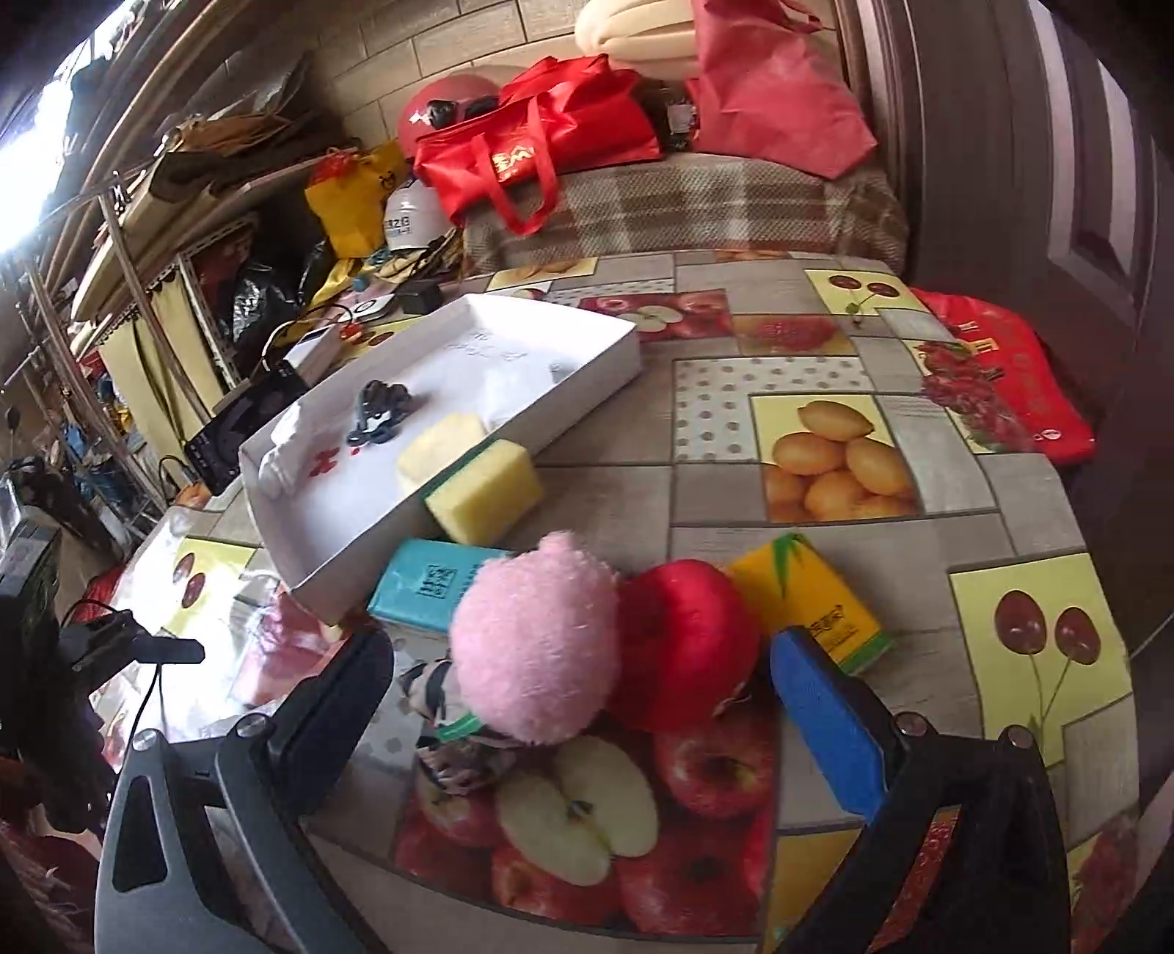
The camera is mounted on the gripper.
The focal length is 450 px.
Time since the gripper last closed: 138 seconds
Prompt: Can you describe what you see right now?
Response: My open gripper is over a table with a fruit-patterned cloth, facing a fluffy pink ball, a red round object, small packs, a sponge and a shallow white box, with bags and helmets in the cluttered background.

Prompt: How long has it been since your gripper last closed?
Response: 138 seconds

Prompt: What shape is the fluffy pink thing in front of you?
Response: Round, like a ball

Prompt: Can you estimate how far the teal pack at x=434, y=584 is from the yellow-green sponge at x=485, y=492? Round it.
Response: About 6 centimetres.

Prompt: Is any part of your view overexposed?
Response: Yes, the upper left edge is washed out by bright light.

